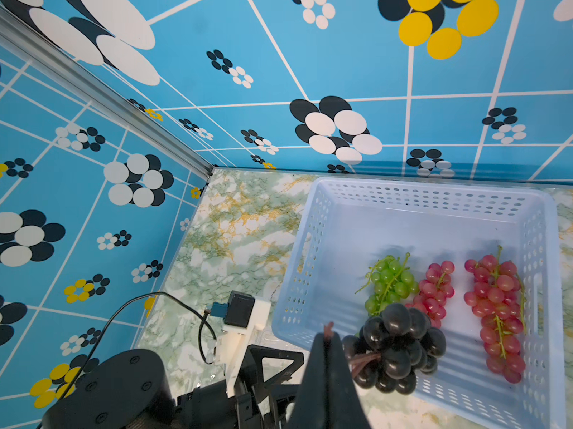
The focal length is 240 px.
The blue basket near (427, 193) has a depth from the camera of 14 in.
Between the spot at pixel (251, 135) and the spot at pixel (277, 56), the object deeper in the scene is the spot at pixel (251, 135).
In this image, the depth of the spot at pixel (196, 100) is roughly 19 in.
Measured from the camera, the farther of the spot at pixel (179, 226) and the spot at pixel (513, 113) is the spot at pixel (179, 226).
